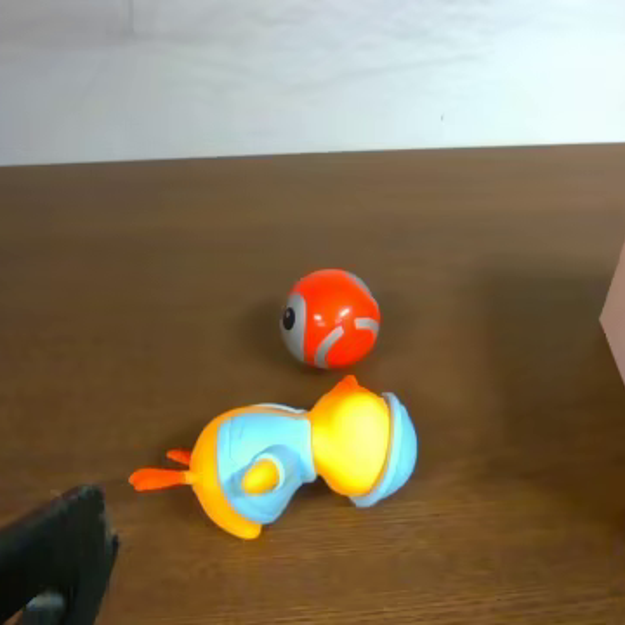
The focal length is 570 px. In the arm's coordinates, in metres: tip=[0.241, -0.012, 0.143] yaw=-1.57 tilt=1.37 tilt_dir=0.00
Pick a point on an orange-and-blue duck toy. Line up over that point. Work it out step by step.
Orange-and-blue duck toy: pixel (269, 445)
Spot straight below the gripper: below the picture
Error right in the picture ≈ -0.047 m
Error up in the picture ≈ 0.099 m
Picture right, in the arm's axes = (cos(yaw), sin(yaw)) = (cos(-1.57), sin(-1.57)) = (0.001, -1.000)
Picture up, in the arm's axes = (-sin(yaw), cos(yaw)) = (1.000, 0.001)
Move = error right × picture right + error up × picture up = -0.047 × (0.001, -1.000) + 0.099 × (1.000, 0.001) = (0.099, 0.047) m
Goal = tip + move = (0.241, -0.012) + (0.099, 0.047) = (0.340, 0.035) m
Distance to move = √(0.099² + 0.047²) = 0.110 m
Lined up before moving (within 0.02 m)? 0.110 ≥ 0.02, so no
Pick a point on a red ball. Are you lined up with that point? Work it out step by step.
Red ball: pixel (332, 313)
Spot straight below the gripper: below the picture
Error right in the picture ≈ -0.028 m
Error up in the picture ≈ 0.191 m
Picture right, in the arm's axes = (cos(yaw), sin(yaw)) = (cos(-1.57), sin(-1.57)) = (0.001, -1.000)
Picture up, in the arm's axes = (-sin(yaw), cos(yaw)) = (1.000, 0.001)
Move = error right × picture right + error up × picture up = -0.028 × (0.001, -1.000) + 0.191 × (1.000, 0.001) = (0.191, 0.028) m
Goal = tip + move = (0.241, -0.012) + (0.191, 0.028) = (0.432, 0.016) m
Distance to move = √(0.191² + 0.028²) = 0.193 m
Lined up (within 0.02 m)? 0.193 ≥ 0.02, so no
